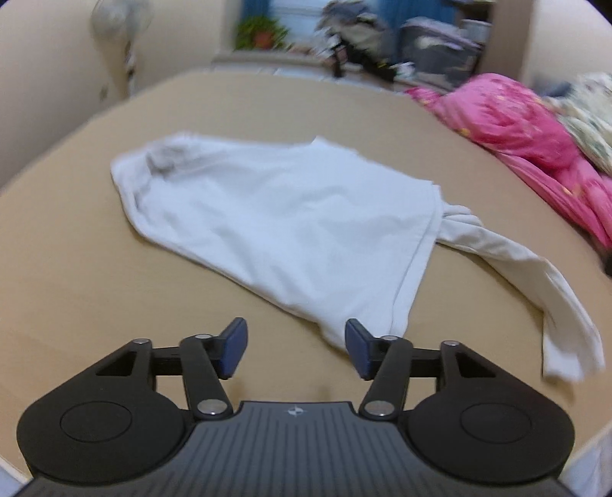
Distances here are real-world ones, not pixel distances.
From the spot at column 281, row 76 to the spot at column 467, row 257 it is 120 cm.
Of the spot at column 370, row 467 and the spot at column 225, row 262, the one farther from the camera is the spot at column 225, row 262.
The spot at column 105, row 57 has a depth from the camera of 129 cm.
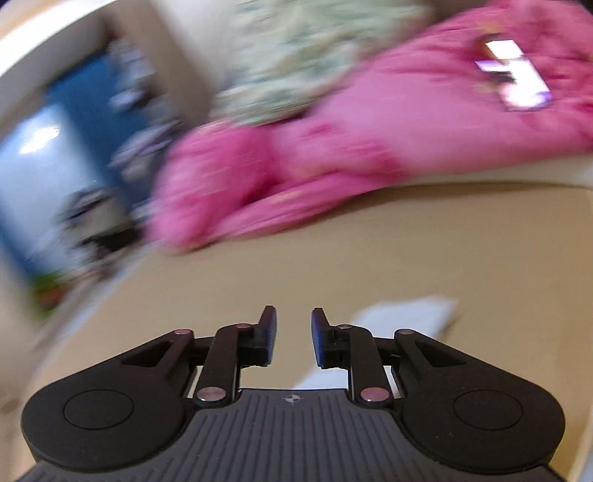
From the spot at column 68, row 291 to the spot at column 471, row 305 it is 252 cm.
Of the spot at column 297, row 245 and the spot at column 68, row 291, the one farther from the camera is the spot at column 68, row 291.
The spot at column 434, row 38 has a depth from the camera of 34 cm.
